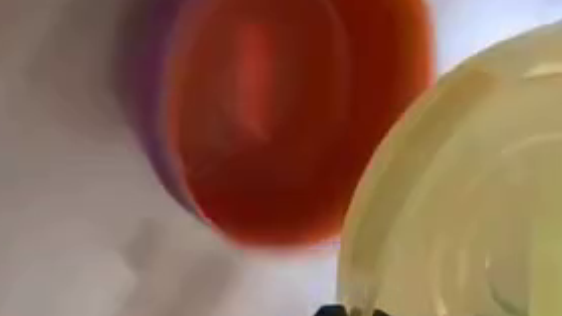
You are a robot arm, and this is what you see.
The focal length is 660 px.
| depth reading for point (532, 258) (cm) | 12 |
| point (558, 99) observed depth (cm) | 11 |
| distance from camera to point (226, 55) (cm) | 26 |
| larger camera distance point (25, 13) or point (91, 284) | point (91, 284) |
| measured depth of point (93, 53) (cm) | 25 |
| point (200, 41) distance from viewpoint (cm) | 25 |
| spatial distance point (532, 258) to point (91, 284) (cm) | 21 |
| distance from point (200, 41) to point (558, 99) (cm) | 17 |
